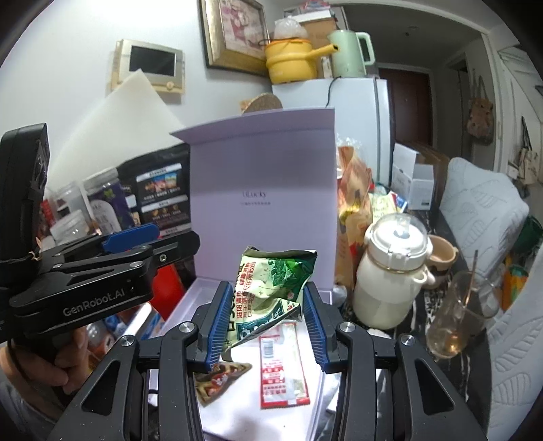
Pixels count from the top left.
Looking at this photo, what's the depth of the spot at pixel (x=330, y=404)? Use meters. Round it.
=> Around 0.17 meters.
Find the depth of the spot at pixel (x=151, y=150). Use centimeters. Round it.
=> Around 42 centimeters.
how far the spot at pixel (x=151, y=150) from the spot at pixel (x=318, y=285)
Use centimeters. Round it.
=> Around 47 centimeters.
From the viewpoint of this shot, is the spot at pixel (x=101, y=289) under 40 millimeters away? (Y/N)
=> N.
